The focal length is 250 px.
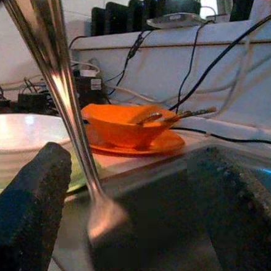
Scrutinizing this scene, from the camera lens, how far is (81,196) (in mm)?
280

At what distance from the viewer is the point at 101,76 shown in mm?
812

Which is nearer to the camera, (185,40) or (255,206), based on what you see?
(255,206)

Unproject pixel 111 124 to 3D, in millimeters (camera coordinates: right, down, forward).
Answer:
(-37, -16, 388)

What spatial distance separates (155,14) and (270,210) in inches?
29.07

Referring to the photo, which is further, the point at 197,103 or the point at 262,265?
the point at 197,103

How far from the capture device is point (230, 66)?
50.4 centimetres

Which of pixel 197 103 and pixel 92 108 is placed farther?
pixel 197 103

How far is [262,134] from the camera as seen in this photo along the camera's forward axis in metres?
0.488

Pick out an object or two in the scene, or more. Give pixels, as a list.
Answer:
- spoon (60, 90)

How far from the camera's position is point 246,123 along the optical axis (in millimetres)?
514

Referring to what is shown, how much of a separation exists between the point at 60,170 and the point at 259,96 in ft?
1.577

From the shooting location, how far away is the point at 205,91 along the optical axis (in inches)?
21.54

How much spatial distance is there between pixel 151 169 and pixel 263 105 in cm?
26.5

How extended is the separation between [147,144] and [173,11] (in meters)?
0.435

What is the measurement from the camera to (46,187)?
7.2 cm

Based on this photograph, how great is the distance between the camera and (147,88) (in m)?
0.668

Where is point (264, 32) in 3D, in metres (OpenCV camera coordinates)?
(0.226, -0.181, 0.448)
